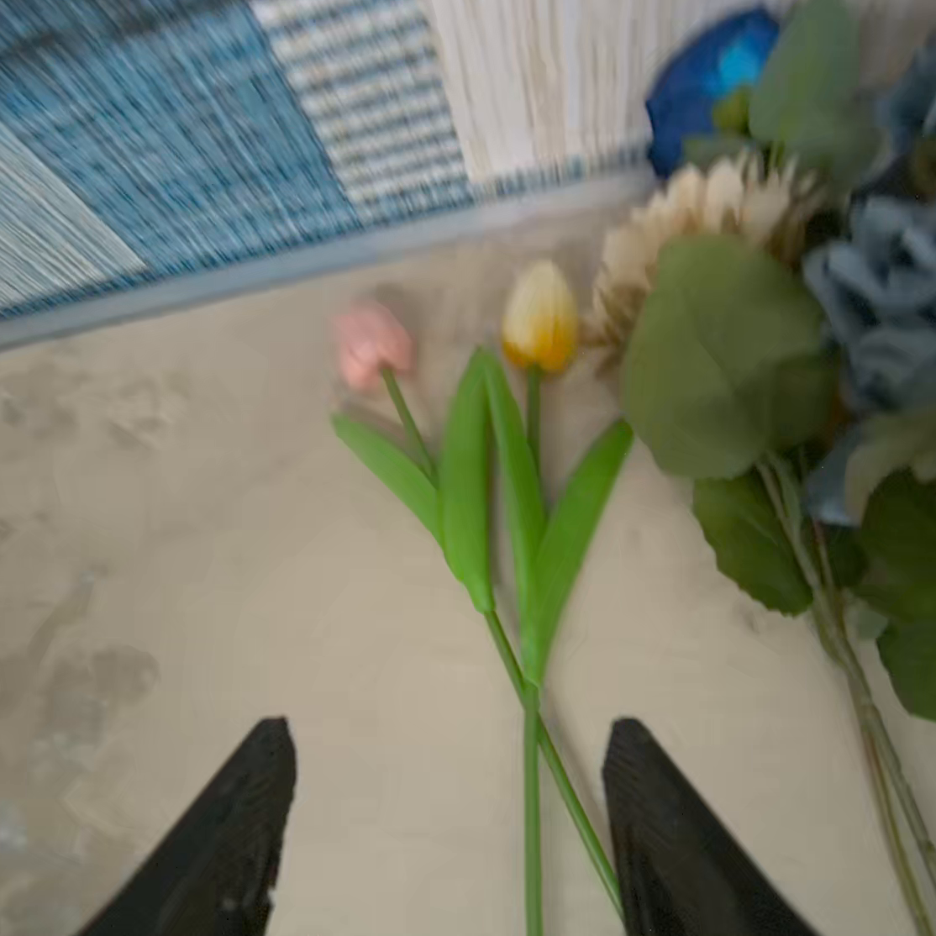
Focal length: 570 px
- To shift a digital zoom from framing the deep-blue rose seen at 707,77 to framing the yellow tulip seen at 538,314, which horizontal direction must the view pan in the image, right or left?
a) left b) right
- a)
- Would an on-camera flash light the pink tulip seen at 372,350 less strongly than the cream sunflower?
a) no b) yes
- b)
- Sliding the pink tulip seen at 372,350 toward the deep-blue rose seen at 707,77? Push it left or right, as the camera sees it?
a) left b) right
- b)
- Working leftmost-first in the camera view, which should be grasped before the other, the pink tulip seen at 372,350 or the yellow tulip seen at 538,314?
a) the pink tulip b) the yellow tulip
- a)
- If you swept your eyes down from the top edge of the picture, which of the deep-blue rose seen at 707,77 or the pink tulip seen at 372,350 would you come to first?
a) the deep-blue rose b) the pink tulip
- a)
- Which side of the cream sunflower do I nudge, left or right, so it ends up closer to the middle of the image?
a) left b) right
- b)
